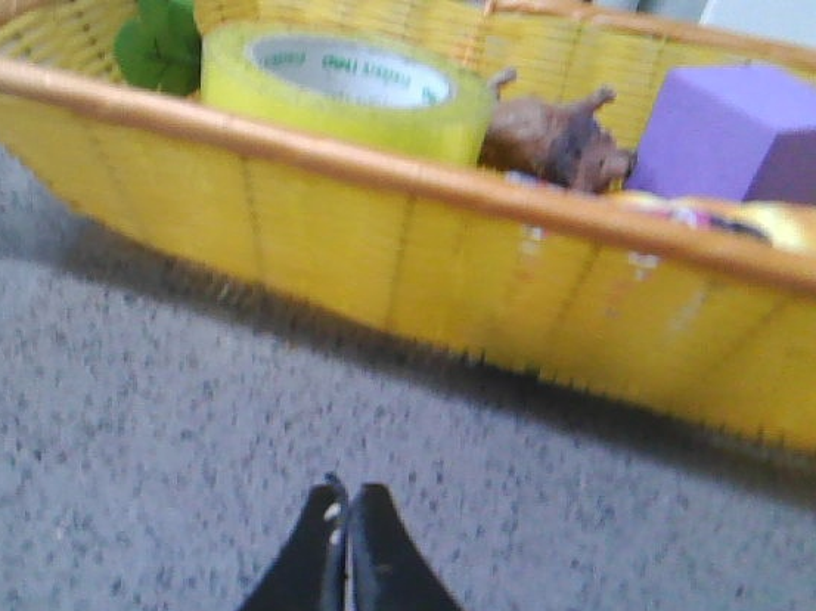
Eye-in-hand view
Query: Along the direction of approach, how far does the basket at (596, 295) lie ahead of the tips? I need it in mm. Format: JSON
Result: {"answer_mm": 73}
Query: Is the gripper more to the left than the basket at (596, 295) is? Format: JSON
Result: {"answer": true}
